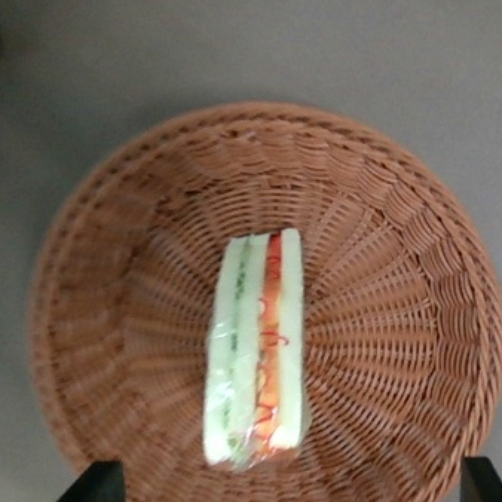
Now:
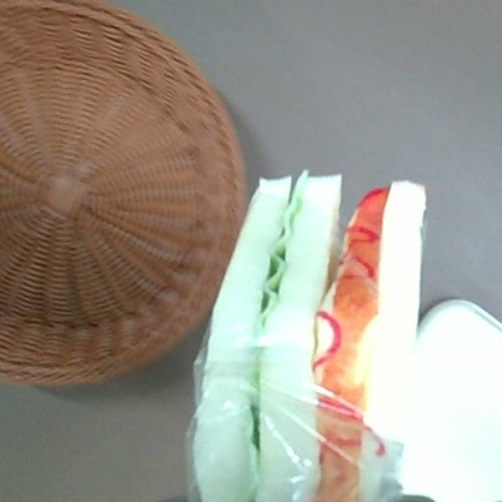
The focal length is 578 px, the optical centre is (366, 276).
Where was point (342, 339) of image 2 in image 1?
moved
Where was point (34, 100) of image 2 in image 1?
[261, 222]
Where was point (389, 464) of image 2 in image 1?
moved
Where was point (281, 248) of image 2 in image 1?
moved
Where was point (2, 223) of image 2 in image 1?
[196, 356]
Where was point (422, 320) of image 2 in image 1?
out of view
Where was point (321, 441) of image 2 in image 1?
moved
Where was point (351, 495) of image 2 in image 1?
moved
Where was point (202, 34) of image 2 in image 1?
[471, 168]
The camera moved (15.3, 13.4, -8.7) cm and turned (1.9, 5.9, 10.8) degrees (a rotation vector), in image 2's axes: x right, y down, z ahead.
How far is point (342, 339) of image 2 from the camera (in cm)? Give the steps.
In image 1: it moved, so can't triangulate
Estimated depth ≈ 10.8 cm
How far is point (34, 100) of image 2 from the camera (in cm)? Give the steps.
In image 1: (261, 222)
Lens distortion: small
Corrected for the turn = (261, 222) rotated by (-1.9, -5.9, -10.8) degrees = (192, 267)
Parallax in y = 267 - 100 = 167 px
Pixels from centre = 267 - 276 = -9 px
Depth = (focal length · move down - pixels from centre · move ahead) / parallax = (578 · 13.4 - (-9) · (-8.7)) / 167 = (7745.2 - 78.3) / 167 = 7666.9 / 167 = 45.9 cm
